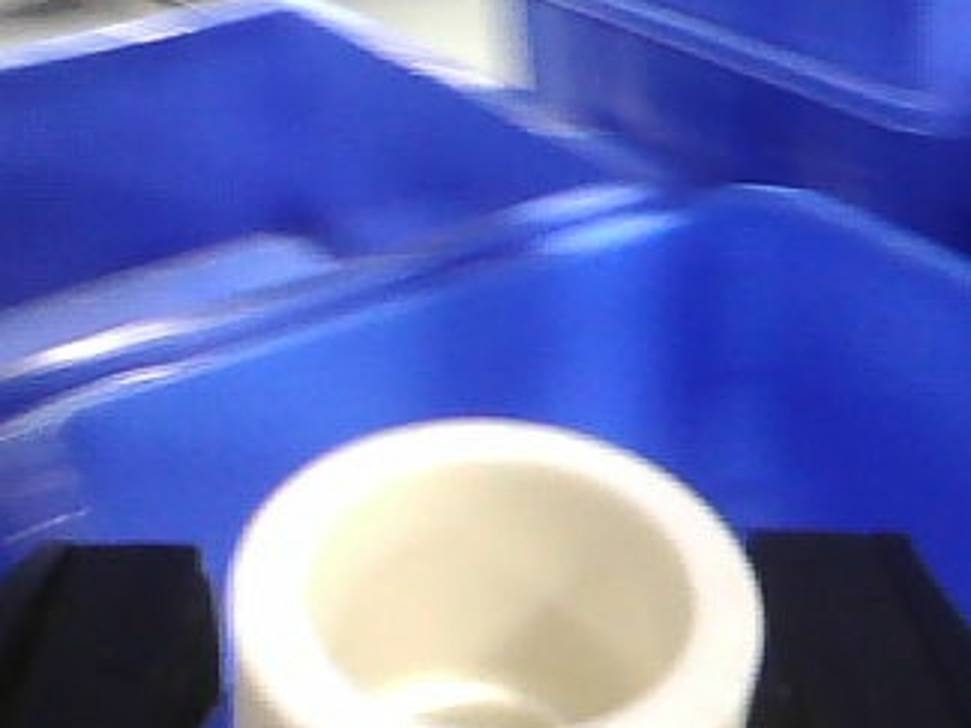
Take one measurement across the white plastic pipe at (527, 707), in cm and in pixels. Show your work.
True span ≈ 3.4 cm
Edges: (232, 707), (750, 707)
Apparent span = 750 − 232 = 518 px
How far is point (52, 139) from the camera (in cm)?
97.3
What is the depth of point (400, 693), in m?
0.11
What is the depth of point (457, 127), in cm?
84.0
